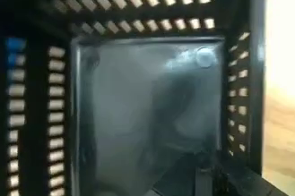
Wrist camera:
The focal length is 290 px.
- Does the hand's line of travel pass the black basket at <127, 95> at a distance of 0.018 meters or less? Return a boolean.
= False
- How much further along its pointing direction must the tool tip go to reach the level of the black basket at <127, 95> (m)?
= 0.062
